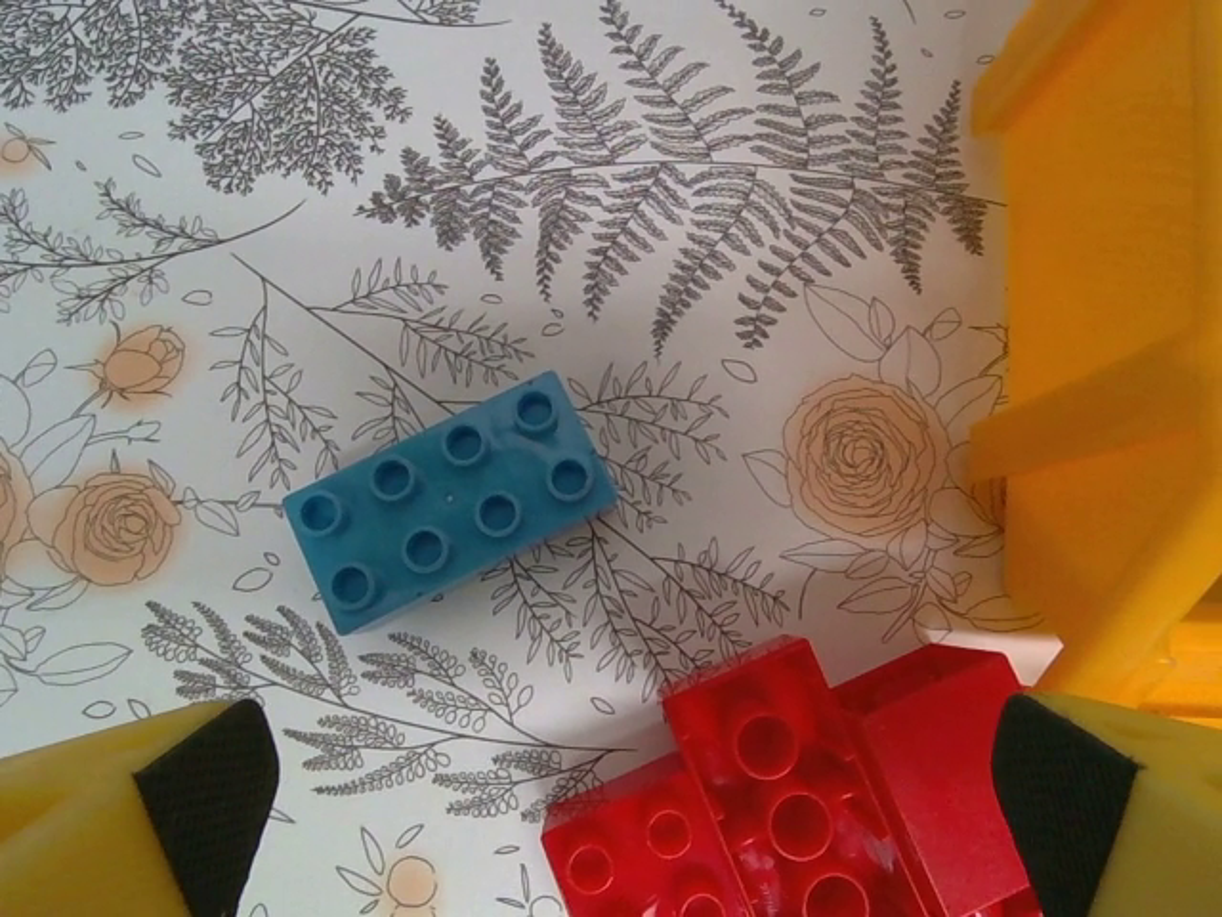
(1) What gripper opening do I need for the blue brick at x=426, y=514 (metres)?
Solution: 0.031m.
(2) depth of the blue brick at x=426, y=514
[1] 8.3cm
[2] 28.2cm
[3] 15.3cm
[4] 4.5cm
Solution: [3]
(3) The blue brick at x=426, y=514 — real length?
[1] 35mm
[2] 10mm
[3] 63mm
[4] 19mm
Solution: [3]
